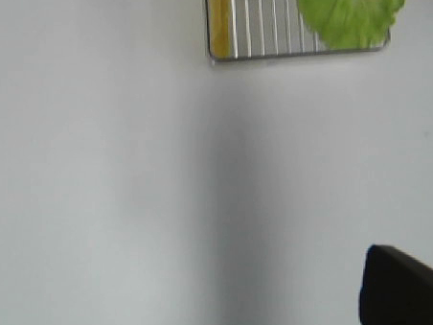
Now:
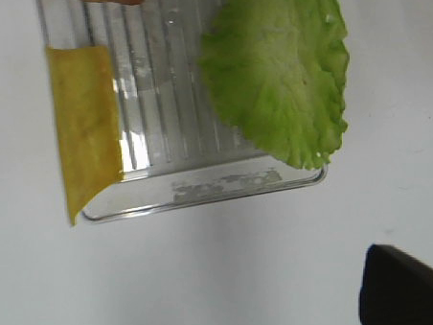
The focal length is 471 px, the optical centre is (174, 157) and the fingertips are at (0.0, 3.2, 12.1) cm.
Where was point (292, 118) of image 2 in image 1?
[361, 16]
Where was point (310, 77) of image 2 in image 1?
out of view
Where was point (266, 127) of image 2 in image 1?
[339, 30]
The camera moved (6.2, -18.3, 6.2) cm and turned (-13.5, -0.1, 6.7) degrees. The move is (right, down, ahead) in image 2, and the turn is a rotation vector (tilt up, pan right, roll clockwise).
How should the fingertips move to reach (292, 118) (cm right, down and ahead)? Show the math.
Match in image 1: (361, 16)
Lens distortion: small
With the camera's turn undone = (361, 16) rotated by (13.5, 0.1, -6.7) degrees = (357, -141)
Disparity in y = -141 − 118 = -259 px
Pixels from centre = -141 − 157 = -298 px
Depth = (focal length × move down − pixels from centre × move ahead) ÷ disparity = (471 × (-18.3) − (-298) × 6.2) ÷ (-259) = (-8619.3 − (-1847.6)) ÷ (-259) = -6771.7 ÷ (-259) = 26.1 cm
Right of the camera = (x − centre x) × depth ÷ focal length = (292 − 174) × 26.1 ÷ 471 = 6.5 cm
Down from the camera = (y − centre y) × depth ÷ focal length = (118 − 157) × 26.1 ÷ 471 = -2.2 cm
From the fingertips = (right, down, depth) − fingertips = (6.5, -2.2, 26.1) − (0.0, 3.2, 12.1) = (6.5, -5.4, 14.0) cm
Between the fingers? no
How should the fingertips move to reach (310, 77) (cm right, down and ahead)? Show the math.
Match in image 1: out of view, so can't triangulate
Estimated depth ≈ 23.9 cm
Right of the camera = (x − centre x) × depth ÷ focal length = (310 − 174) × 23.9 ÷ 471 = 6.9 cm
Down from the camera = (y − centre y) × depth ÷ focal length = (77 − 157) × 23.9 ÷ 471 = -4.1 cm
From the fingertips = (right, down, depth) − fingertips = (6.9, -4.1, 23.9) − (0.0, 3.2, 12.1) = (6.9, -7.3, 11.8) cm
Between the fingers? no
